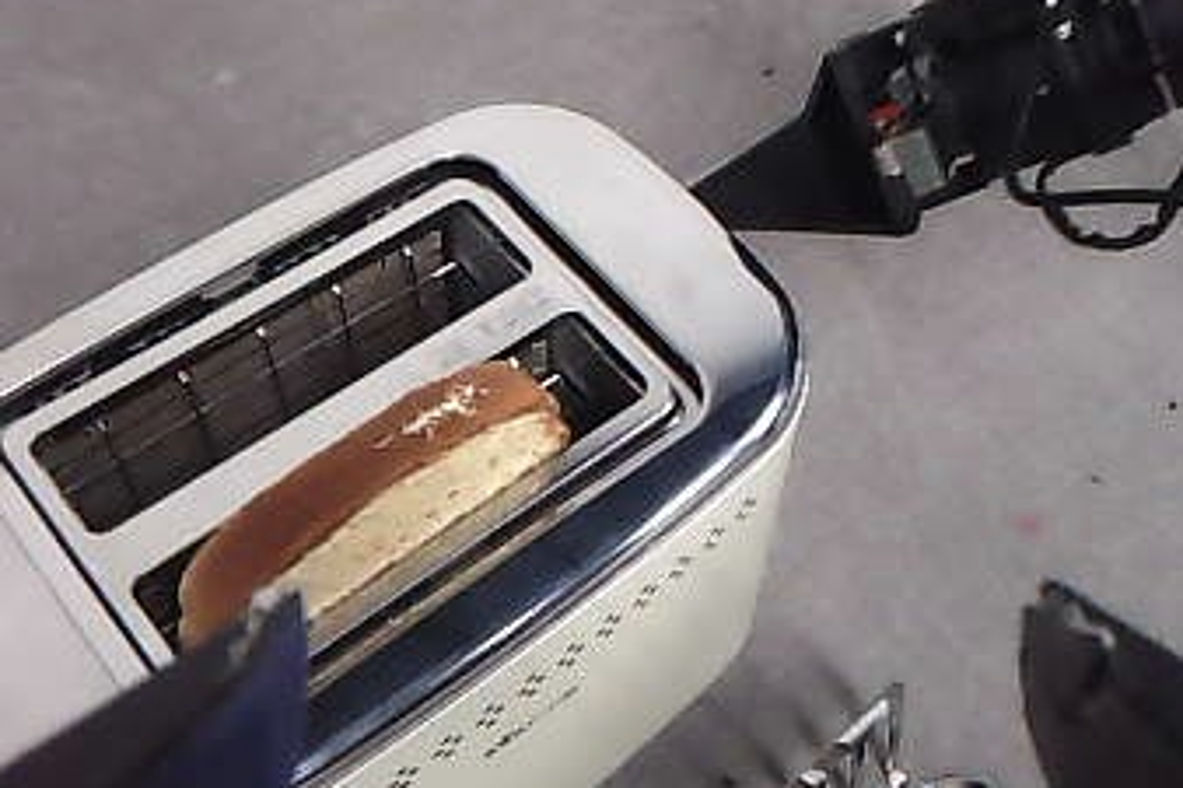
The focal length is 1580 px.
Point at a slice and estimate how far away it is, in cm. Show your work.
Location: (383, 495)
Edge pixels: (187, 640), (541, 388)
Apparent size = sqrt((541 - 187)**2 + (640 - 388)**2) = 435 px
Actual size ~ 9.9 cm
Depth = focal length * actual size / apparent size = 1580 * 9.9 / 435 = 36.0 cm
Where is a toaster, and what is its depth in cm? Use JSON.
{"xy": [544, 674], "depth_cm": 42.0}
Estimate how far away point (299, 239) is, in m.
0.466
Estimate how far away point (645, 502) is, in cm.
41.8
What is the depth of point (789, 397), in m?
0.442
